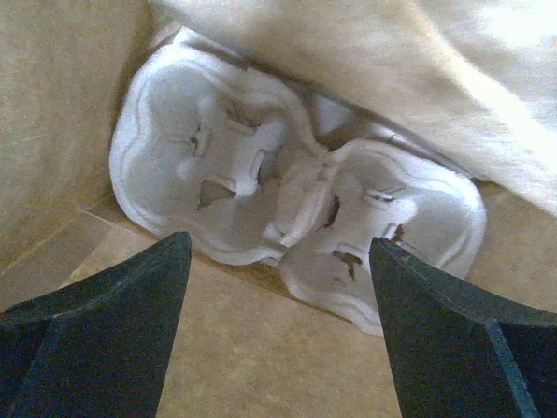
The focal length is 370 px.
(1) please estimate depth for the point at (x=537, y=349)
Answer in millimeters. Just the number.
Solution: 51
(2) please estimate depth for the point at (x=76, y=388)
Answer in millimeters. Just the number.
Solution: 72
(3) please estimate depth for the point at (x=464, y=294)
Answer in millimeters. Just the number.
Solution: 86
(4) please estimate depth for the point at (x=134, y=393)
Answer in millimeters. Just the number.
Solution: 99
